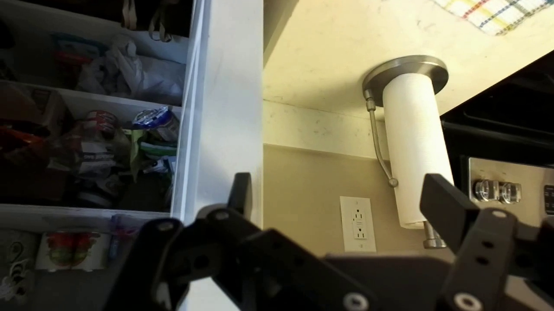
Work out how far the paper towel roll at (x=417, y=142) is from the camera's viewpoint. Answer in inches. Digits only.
23.3

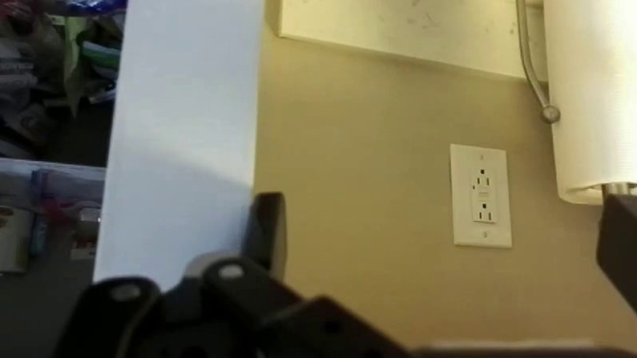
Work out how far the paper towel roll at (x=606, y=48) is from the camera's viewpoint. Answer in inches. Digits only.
22.0

